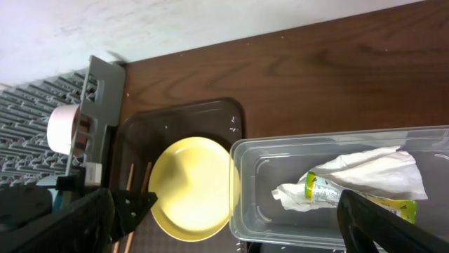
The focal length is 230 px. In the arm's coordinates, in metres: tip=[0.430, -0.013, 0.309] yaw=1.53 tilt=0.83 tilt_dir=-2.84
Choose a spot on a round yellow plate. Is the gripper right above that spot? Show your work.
Round yellow plate: at (193, 186)
Going straight down, the gripper lands at: (289, 207)
Error right in the image ≈ -0.175 m
Error up in the image ≈ 0.038 m
Image right, in the arm's axes = (cos(yaw), sin(yaw)) = (cos(1.53), sin(1.53)) = (0.041, 0.999)
Image up, in the arm's axes = (-sin(yaw), cos(yaw)) = (-0.999, 0.041)
Move = error right × image right + error up × image up = -0.175 × (0.041, 0.999) + 0.038 × (-0.999, 0.041) = (-0.045, -0.173) m
Target = tip + move = (0.430, -0.013) + (-0.045, -0.173) = (0.385, -0.186) m
Distance to move = √((-0.045)² + (-0.173)²) = 0.179 m
Lined up (within 0.02 m)? 0.179 ≥ 0.02, so no
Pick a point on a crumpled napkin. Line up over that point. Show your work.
Crumpled napkin: at (379, 172)
Going straight down, the gripper lands at: (289, 207)
Error right in the image ≈ 0.130 m
Error up in the image ≈ 0.046 m
Image right, in the arm's axes = (cos(yaw), sin(yaw)) = (cos(1.53), sin(1.53)) = (0.041, 0.999)
Image up, in the arm's axes = (-sin(yaw), cos(yaw)) = (-0.999, 0.041)
Move = error right × image right + error up × image up = 0.130 × (0.041, 0.999) + 0.046 × (-0.999, 0.041) = (-0.041, 0.132) m
Target = tip + move = (0.430, -0.013) + (-0.041, 0.132) = (0.389, 0.119) m
Distance to move = √((-0.041)² + 0.132²) = 0.138 m
Lined up before the move (within 0.02 m)? 0.138 ≥ 0.02, so no
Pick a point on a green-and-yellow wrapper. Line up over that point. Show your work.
Green-and-yellow wrapper: at (326, 190)
Going straight down, the gripper lands at: (289, 207)
Error right in the image ≈ 0.057 m
Error up in the image ≈ 0.024 m
Image right, in the arm's axes = (cos(yaw), sin(yaw)) = (cos(1.53), sin(1.53)) = (0.041, 0.999)
Image up, in the arm's axes = (-sin(yaw), cos(yaw)) = (-0.999, 0.041)
Move = error right × image right + error up × image up = 0.057 × (0.041, 0.999) + 0.024 × (-0.999, 0.041) = (-0.022, 0.058) m
Target = tip + move = (0.430, -0.013) + (-0.022, 0.058) = (0.408, 0.045) m
Distance to move = √((-0.022)² + 0.058²) = 0.062 m
Lined up before the move (within 0.02 m)? 0.062 ≥ 0.02, so no
